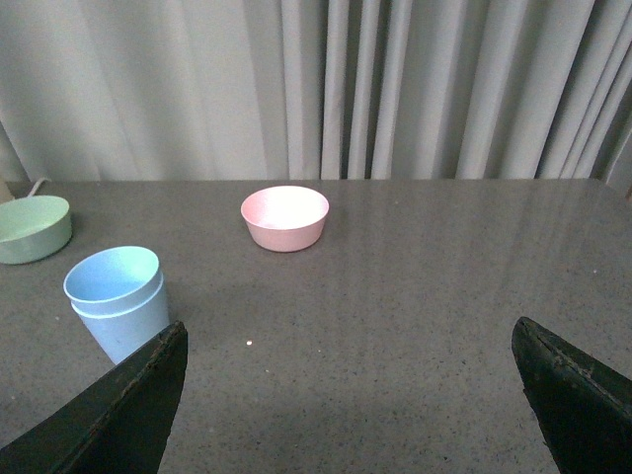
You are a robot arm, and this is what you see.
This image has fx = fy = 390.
[request] Looking at this photo, would you say the spot at (x=397, y=406) is nearer to the camera than the spot at (x=260, y=297)?
a) No b) Yes
[reply] b
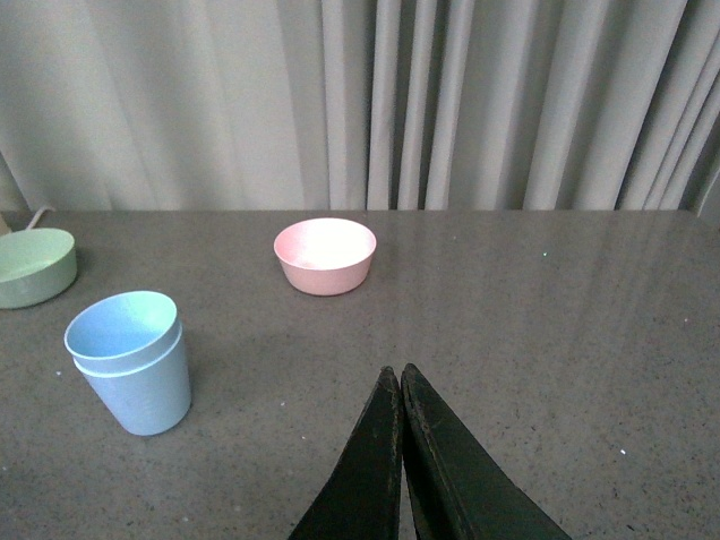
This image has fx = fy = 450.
[request] Looking at this photo, would you say the spot at (x=494, y=358) is nearer to the camera than the spot at (x=516, y=428)?
a) Yes b) No
[reply] b
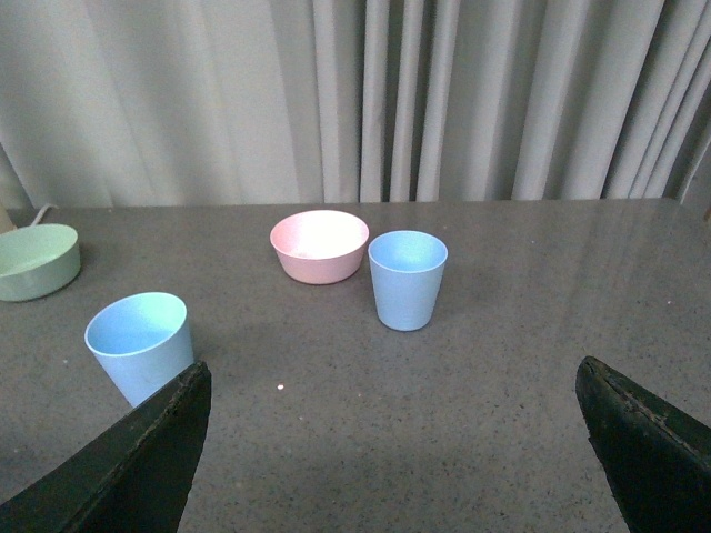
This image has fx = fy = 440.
[request] Looking at this photo, would you say the spot at (x=180, y=354) is nearer to the camera than the spot at (x=228, y=202)?
a) Yes b) No
[reply] a
